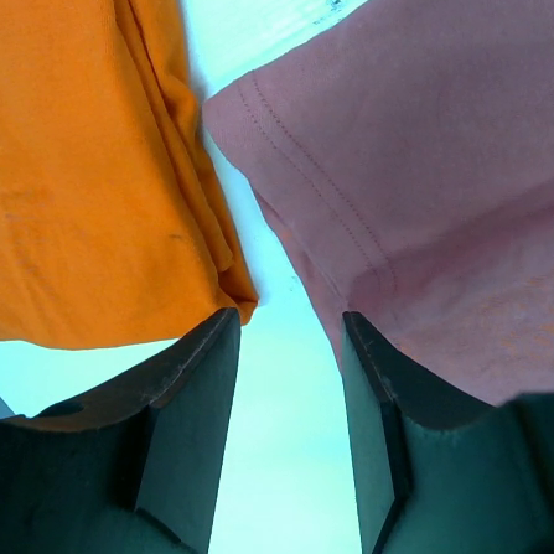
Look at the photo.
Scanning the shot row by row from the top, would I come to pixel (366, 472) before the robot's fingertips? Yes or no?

No

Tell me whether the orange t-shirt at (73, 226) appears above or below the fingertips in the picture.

Above

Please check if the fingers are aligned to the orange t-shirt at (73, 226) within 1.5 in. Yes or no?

No

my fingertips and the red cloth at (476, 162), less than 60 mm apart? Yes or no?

No

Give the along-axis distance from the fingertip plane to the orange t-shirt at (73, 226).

Approximately 0.056 m

